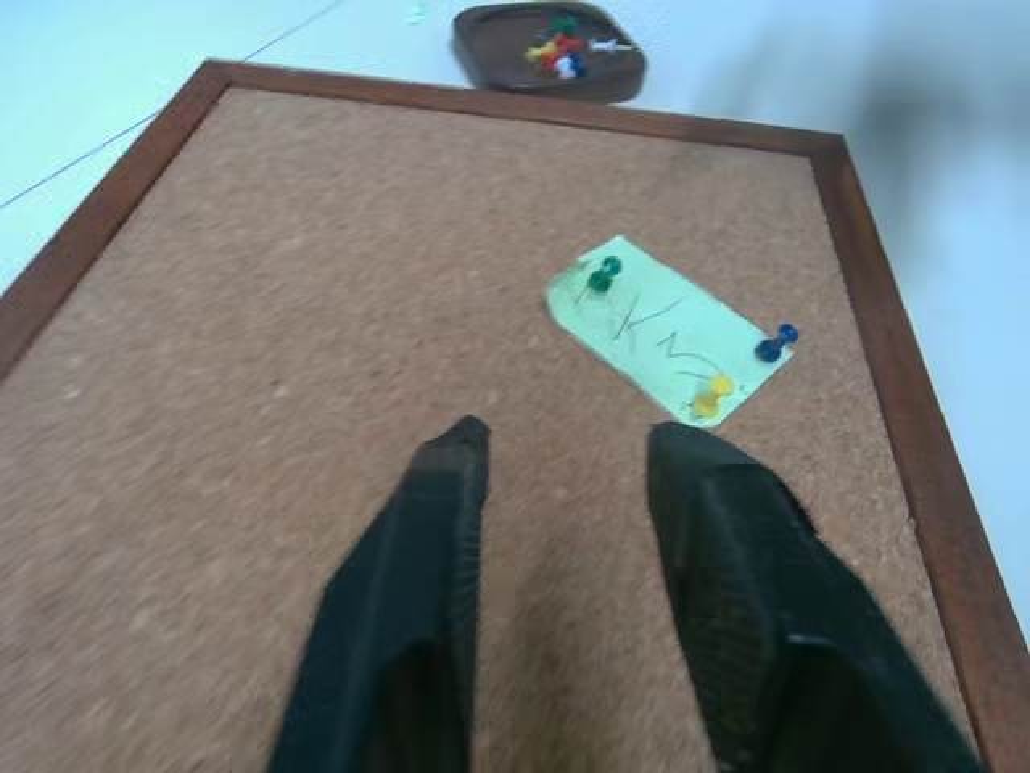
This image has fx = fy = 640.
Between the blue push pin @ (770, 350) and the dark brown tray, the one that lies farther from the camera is the dark brown tray.
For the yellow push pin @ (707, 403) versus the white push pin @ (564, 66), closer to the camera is the yellow push pin.
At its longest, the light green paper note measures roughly 7 centimeters.
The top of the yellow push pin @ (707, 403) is 3 centimeters above the table.
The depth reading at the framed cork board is 19 centimeters.
